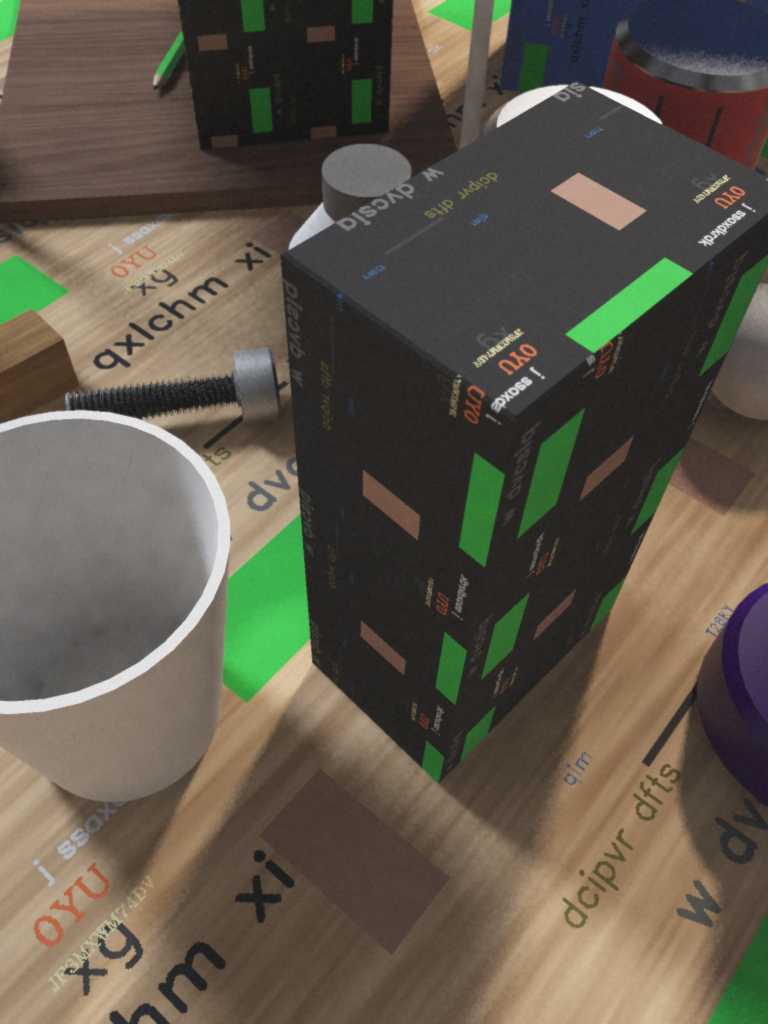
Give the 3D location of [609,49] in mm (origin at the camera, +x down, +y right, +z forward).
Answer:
(-262, 128, 526)

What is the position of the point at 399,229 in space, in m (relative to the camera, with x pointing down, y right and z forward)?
(-0.058, 0.003, 0.190)

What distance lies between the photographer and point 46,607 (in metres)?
0.31

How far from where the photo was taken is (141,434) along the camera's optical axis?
0.858 ft

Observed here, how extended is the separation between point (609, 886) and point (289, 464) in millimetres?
198

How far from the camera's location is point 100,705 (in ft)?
0.72

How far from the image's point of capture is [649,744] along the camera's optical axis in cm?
31.7

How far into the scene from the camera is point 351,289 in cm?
17.8

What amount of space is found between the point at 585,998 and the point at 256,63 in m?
0.43

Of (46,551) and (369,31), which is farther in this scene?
(369,31)

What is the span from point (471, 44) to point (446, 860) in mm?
350

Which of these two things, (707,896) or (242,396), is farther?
(242,396)

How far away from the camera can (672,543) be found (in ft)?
1.20

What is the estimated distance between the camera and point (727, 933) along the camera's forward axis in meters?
0.28

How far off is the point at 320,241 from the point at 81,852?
0.683 feet

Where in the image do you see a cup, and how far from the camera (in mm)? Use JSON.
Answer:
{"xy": [108, 601], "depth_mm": 320}

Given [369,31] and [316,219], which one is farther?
[369,31]

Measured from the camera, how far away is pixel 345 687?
31.9 cm
